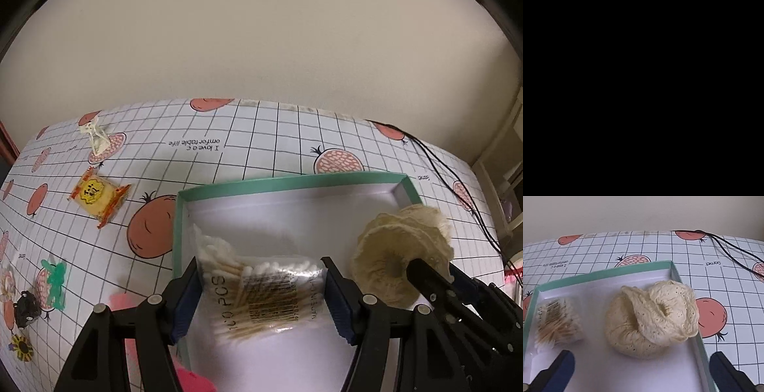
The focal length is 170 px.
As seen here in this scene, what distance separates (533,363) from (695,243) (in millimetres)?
360

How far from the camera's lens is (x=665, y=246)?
33.3 cm

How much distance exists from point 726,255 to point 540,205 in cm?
50.5

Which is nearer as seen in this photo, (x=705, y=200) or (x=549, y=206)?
(x=705, y=200)

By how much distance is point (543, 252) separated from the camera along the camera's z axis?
378 millimetres

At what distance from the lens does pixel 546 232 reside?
45.9cm

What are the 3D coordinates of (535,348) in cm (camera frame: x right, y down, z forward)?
(-14.8, 7.3, 19.4)

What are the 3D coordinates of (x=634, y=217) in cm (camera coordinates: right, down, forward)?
(-2.2, -19.7, 41.0)

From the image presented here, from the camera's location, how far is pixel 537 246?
0.40 m

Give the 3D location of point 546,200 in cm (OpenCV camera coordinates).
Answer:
(-27.1, -27.0, 38.1)

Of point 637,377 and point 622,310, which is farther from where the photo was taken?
point 622,310

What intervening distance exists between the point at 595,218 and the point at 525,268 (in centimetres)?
22.4

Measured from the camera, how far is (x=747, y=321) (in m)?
0.21

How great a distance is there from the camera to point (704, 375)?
6.47 inches

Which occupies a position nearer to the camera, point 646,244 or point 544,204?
point 646,244

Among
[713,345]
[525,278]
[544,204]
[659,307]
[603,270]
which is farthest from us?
[544,204]

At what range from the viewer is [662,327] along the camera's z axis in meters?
0.17

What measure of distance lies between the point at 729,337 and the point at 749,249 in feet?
0.73

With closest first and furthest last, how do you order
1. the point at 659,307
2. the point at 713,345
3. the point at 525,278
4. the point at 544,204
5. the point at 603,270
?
the point at 659,307
the point at 713,345
the point at 603,270
the point at 525,278
the point at 544,204

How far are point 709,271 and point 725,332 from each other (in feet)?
0.38

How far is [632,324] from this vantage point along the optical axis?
0.706ft

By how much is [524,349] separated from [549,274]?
0.579 ft

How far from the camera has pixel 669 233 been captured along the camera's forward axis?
0.36 meters
